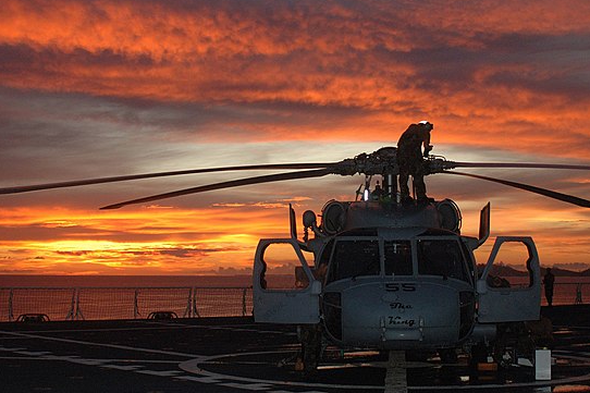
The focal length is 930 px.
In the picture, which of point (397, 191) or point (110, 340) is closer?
point (397, 191)

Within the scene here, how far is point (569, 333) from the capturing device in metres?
30.8

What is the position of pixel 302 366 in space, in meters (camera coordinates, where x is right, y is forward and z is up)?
(0.14, 18.33, -3.33)

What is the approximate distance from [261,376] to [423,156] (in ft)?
16.9

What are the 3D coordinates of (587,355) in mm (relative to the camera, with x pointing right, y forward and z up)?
(6914, 22019, -3759)

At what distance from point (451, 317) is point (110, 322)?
961 inches

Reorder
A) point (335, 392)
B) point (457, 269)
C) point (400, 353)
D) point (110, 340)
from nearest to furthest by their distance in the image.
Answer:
1. point (335, 392)
2. point (457, 269)
3. point (400, 353)
4. point (110, 340)

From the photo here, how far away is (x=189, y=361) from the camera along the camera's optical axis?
68.0 feet

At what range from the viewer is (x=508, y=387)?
1572cm

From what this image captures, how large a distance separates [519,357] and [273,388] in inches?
312

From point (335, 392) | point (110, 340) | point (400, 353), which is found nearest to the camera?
point (335, 392)

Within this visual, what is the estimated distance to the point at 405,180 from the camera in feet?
62.9

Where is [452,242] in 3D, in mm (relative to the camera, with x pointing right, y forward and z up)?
(3100, 18318, -902)

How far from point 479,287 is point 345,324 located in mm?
2783

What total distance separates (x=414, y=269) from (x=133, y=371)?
5.87 meters

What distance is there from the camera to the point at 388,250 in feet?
58.7

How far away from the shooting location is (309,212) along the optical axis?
818 inches

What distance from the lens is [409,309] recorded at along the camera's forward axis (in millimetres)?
16146

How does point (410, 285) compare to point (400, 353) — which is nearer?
point (410, 285)

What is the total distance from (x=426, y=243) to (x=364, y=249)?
1.21m

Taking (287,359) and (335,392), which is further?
(287,359)

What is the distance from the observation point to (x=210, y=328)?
3512 centimetres

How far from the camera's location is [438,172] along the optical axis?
1900cm
